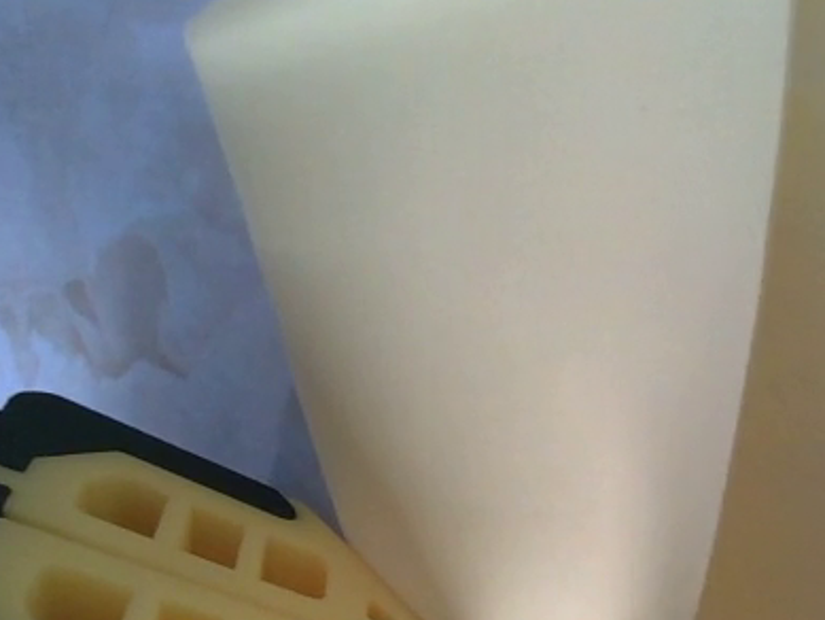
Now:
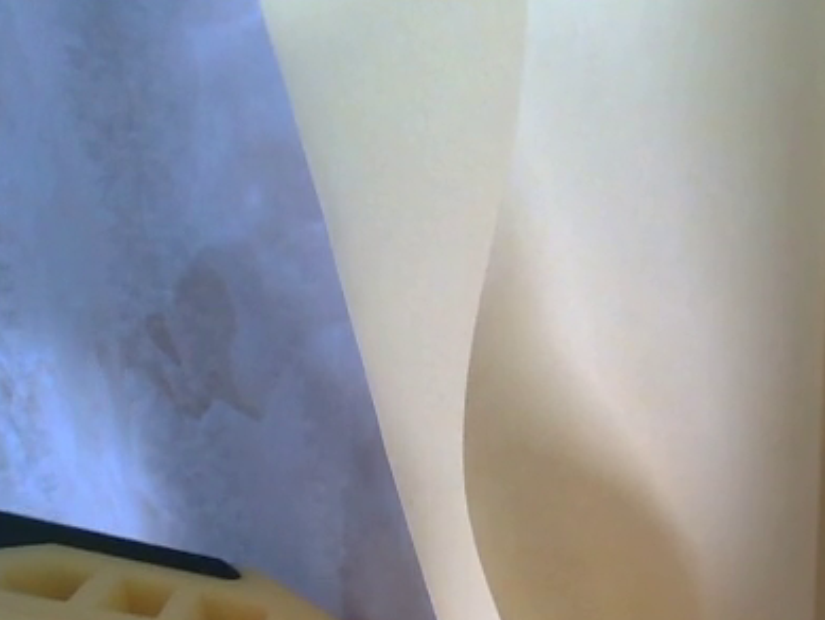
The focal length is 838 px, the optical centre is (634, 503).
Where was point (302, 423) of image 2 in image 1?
[231, 381]
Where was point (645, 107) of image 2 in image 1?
[553, 133]
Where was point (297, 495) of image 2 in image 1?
[223, 447]
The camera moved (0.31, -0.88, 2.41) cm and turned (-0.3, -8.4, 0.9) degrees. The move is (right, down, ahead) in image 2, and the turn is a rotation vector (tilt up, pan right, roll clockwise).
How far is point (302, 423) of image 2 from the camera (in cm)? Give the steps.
In image 1: (231, 381)
Lens distortion: small
Corrected for the turn = (231, 381) rotated by (0.3, 8.4, -0.9) degrees = (371, 389)
Parallax in x = 371 - 302 = 69 px
Pixels from centre = 371 - 634 = -263 px
Depth = (focal length * move right - pixels from centre * move ahead) / parallax = (838 * 0.31 - (-263) * 2.41) / 69 = (259.78 - (-633.83)) / 69 = 893.61 / 69 = 13.0 cm
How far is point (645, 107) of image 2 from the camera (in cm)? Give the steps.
In image 1: (553, 133)
Lens distortion: small
Corrected for the turn = (553, 133) rotated by (0.3, 8.4, -0.9) degrees = (670, 130)
Parallax in x = 670 - 645 = 25 px
Pixels from centre = 670 - 634 = 36 px
Depth = (focal length * move right - pixels from centre * move ahead) / parallax = (838 * 0.31 - 36 * 2.41) / 25 = (259.78 - 86.76) / 25 = 173.02 / 25 = 6.9 cm
